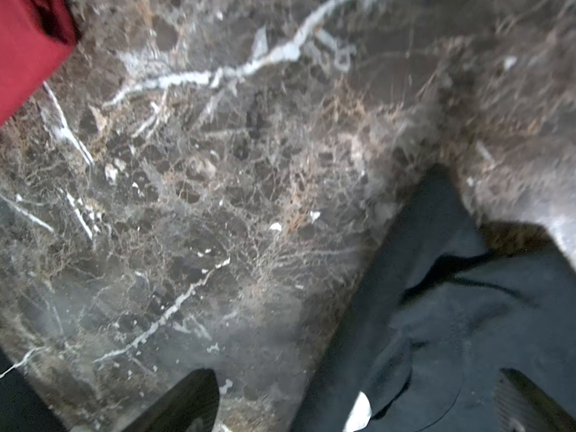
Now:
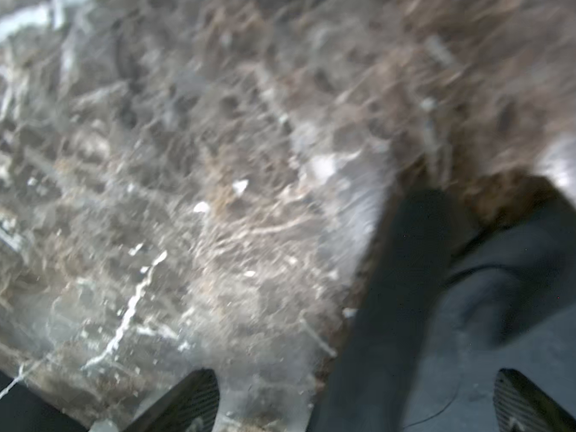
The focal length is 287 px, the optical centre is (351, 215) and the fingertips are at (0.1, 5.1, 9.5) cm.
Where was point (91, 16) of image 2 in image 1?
[240, 85]
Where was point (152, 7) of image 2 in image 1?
[289, 88]
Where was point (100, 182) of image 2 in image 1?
[196, 194]
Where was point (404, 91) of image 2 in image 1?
[455, 170]
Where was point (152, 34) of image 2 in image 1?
[282, 104]
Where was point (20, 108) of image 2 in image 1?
[154, 131]
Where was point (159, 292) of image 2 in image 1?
[210, 293]
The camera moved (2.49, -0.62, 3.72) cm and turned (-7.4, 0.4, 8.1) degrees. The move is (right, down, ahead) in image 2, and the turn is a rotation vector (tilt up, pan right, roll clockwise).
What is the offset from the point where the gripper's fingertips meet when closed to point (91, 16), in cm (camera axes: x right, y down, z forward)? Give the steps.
Match in image 1: (240, 85)
Lens distortion: small
With the camera's turn undone = (240, 85) rotated by (7.4, -0.4, -8.1) degrees = (209, 56)
Parallax in x = 209 − 91 = 118 px
Pixels from centre = 209 − 351 = -142 px
Depth = (focal length × move right − pixels from centre × move ahead) ÷ parallax = (287 × 2.49 − (-142) × 3.72) ÷ 118 = (714.63 − (-528.24)) ÷ 118 = 1242.87 ÷ 118 = 10.5 cm
Right of the camera ≈ -9.5 cm
Down from the camera ≈ -6.8 cm
Offset = (right, down, depth) − fingertips = (-9.5, -6.8, 10.5) − (0.1, 5.1, 9.5) = (-9.6, -11.9, 1.0) cm
Between the fingers? no
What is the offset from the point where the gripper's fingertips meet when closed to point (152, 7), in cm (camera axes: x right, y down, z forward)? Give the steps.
Match in image 1: (289, 88)
Lens distortion: small
With the camera's turn undone = (289, 88) rotated by (7.4, -0.4, -8.1) degrees = (261, 52)
Parallax in x = 261 − 152 = 109 px
Pixels from centre = 261 − 351 = -90 px
Depth = (focal length × move right − pixels from centre × move ahead) ÷ parallax = (287 × 2.49 − (-90) × 3.72) ÷ 109 = (714.63 − (-334.8)) ÷ 109 = 1049.43 ÷ 109 = 9.6 cm
Right of the camera ≈ -6.7 cm
Down from the camera ≈ -6.5 cm
Offset = (right, down, depth) − fingertips = (-6.7, -6.5, 9.6) − (0.1, 5.1, 9.5) = (-6.8, -11.6, 0.1) cm
Between the fingers? no
